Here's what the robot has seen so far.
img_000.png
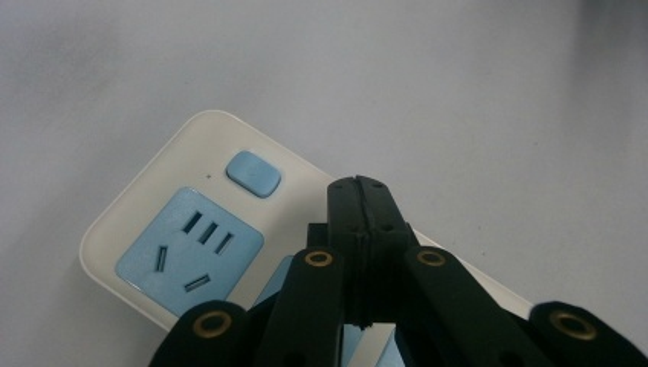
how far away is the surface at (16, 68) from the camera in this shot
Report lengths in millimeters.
about 151 millimeters
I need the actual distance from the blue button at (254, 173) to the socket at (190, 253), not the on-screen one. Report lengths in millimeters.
about 34 millimeters
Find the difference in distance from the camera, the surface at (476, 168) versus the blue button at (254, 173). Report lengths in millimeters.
about 49 millimeters
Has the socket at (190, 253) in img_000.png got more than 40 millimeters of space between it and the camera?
yes
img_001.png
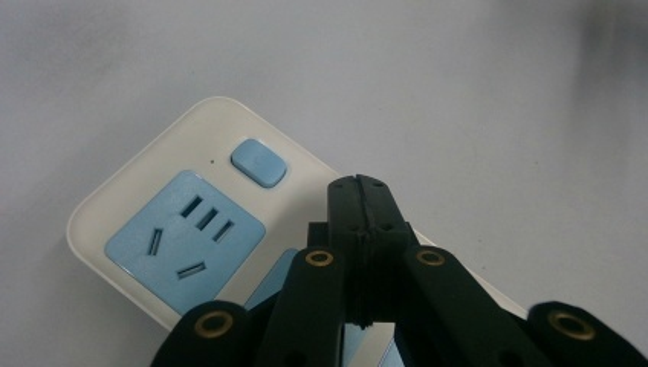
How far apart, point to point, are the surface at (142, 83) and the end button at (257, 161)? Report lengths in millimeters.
about 80 millimeters
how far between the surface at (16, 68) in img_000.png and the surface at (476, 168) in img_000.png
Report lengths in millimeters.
about 224 millimeters
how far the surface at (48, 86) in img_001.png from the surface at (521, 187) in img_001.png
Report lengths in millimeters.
about 228 millimeters
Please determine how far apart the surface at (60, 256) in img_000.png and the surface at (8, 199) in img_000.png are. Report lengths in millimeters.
about 33 millimeters
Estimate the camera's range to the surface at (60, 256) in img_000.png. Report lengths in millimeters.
about 129 millimeters
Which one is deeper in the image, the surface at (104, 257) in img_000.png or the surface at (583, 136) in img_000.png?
the surface at (583, 136) in img_000.png
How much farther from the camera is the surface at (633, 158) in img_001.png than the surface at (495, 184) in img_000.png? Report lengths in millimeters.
30 millimeters
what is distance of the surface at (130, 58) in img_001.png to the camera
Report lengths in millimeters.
about 155 millimeters
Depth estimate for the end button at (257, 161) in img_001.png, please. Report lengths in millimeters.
about 115 millimeters
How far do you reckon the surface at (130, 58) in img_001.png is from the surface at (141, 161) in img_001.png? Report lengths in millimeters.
about 76 millimeters
